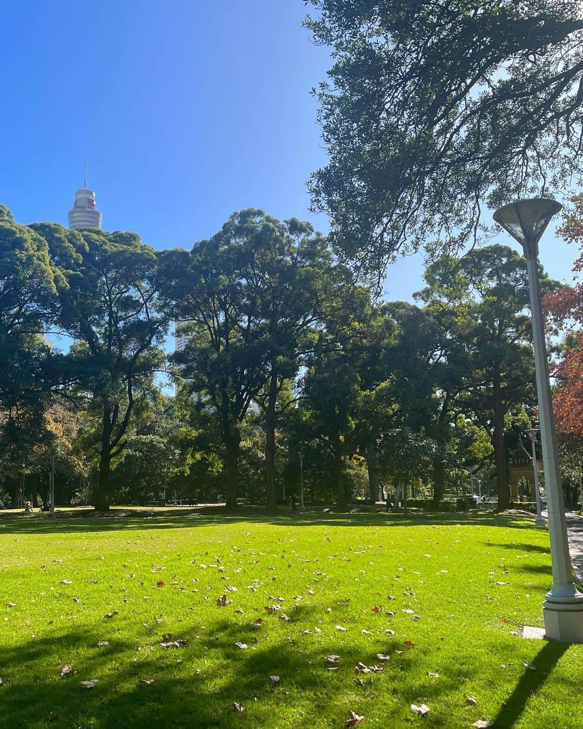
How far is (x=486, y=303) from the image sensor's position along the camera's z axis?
1319 inches

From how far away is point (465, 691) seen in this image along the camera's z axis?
162 inches

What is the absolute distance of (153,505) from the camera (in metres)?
61.7

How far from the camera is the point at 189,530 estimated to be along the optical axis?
1858 centimetres

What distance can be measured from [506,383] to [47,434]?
91.9 ft

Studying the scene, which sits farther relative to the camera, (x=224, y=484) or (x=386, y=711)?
(x=224, y=484)

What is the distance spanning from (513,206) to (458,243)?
3.06 meters

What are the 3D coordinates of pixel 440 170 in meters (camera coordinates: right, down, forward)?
(2.29, -2.97, 8.54)

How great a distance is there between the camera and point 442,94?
301 inches

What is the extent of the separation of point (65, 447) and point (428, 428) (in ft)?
77.0

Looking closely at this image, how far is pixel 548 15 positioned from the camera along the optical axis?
717 cm

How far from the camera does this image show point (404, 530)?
18859mm

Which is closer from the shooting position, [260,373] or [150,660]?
[150,660]

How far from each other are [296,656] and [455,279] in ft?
22.2

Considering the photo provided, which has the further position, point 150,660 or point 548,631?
point 548,631

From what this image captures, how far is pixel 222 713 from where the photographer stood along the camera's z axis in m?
3.67

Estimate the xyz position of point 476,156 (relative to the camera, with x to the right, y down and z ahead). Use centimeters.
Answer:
(283, -317, 852)

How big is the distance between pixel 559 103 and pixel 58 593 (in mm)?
10673

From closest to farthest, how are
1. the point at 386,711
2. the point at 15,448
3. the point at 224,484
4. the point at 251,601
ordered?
the point at 386,711, the point at 251,601, the point at 15,448, the point at 224,484

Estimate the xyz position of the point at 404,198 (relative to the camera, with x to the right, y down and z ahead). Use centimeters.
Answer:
(167, -244, 821)

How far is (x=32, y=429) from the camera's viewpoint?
26.8 meters

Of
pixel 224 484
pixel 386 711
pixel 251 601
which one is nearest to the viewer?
pixel 386 711

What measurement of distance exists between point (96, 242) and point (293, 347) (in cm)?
1321
